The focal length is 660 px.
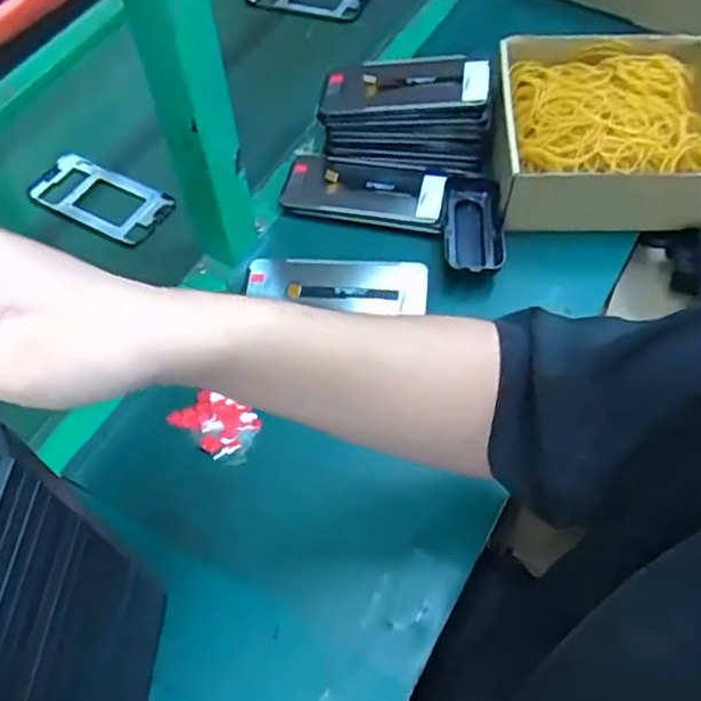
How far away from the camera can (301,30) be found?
2.896ft

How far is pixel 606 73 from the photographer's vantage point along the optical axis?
26.02 inches

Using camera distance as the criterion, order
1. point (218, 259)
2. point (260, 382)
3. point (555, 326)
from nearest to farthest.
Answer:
1. point (260, 382)
2. point (555, 326)
3. point (218, 259)

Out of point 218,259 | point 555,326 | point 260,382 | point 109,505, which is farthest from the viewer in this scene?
point 218,259

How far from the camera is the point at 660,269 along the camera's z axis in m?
0.66

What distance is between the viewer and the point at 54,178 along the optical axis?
71.1 cm

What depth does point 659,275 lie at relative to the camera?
658 millimetres

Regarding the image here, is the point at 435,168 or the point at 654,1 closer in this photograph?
the point at 435,168

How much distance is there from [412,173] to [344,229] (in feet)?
0.29

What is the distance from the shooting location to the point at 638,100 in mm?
629

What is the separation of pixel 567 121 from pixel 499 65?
0.09m

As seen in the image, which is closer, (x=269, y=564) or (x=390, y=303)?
(x=269, y=564)

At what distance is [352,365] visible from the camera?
0.33 metres

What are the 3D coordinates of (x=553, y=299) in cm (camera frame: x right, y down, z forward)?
(18.1, -4.5, 60.9)

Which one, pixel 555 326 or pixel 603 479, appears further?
pixel 555 326

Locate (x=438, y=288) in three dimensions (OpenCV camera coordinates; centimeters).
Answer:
(7.6, -5.3, 58.7)

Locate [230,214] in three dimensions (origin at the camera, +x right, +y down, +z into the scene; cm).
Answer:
(-10.5, -11.8, 57.2)

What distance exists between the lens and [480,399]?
0.37 metres

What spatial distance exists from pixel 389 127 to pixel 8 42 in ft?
1.58

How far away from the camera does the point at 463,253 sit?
619 mm

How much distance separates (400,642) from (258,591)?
10.7 centimetres

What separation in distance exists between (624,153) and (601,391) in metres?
0.36

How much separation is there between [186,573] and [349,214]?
1.196ft
